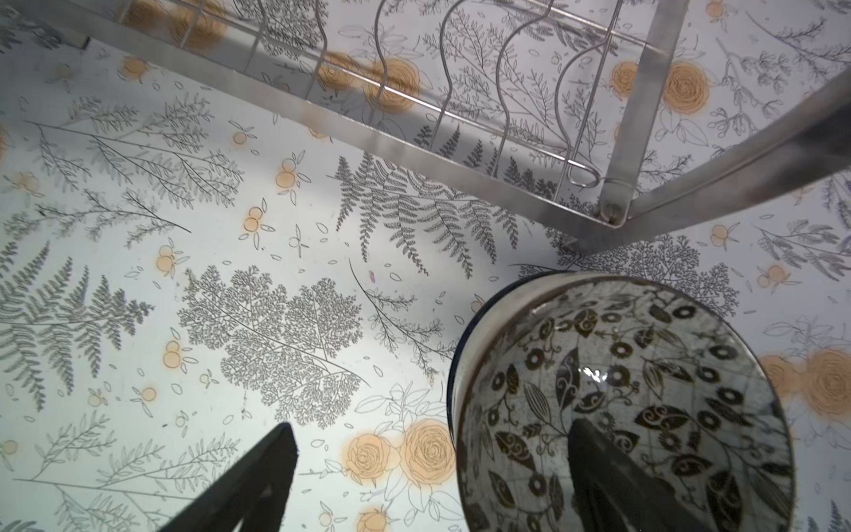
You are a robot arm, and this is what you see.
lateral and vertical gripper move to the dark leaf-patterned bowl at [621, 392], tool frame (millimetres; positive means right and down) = 91, 25
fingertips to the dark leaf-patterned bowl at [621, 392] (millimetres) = 103
